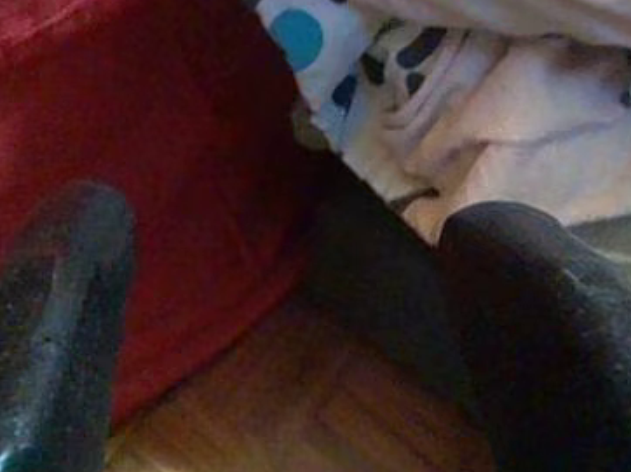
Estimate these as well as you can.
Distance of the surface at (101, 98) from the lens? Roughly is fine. 0.34 metres.
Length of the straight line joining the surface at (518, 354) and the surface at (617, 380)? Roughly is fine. 0.02 metres.
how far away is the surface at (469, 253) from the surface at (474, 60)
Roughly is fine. 0.21 metres.
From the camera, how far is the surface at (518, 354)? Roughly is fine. 0.09 metres.
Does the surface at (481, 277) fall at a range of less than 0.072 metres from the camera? Nope.
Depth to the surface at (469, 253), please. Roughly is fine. 0.10 metres.
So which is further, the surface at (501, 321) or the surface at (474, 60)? The surface at (474, 60).
